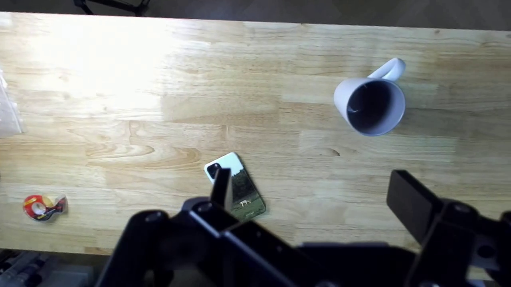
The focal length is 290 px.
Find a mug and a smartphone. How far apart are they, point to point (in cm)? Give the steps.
Mug: at (368, 97), depth ~ 53.5 cm
Smartphone: at (249, 206), depth ~ 61.1 cm
Gap in the image plane ~ 30.8 cm
Depth gap = 61.1 - 53.5 = 7.6 cm
Straight-line distance = sqrt(gap in the image plane**2 + depth gap**2) = sqrt(30.8**2 + 7.6**2) = 31.7 cm
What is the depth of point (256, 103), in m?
0.555
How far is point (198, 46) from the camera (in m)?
0.531
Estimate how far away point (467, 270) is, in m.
0.078
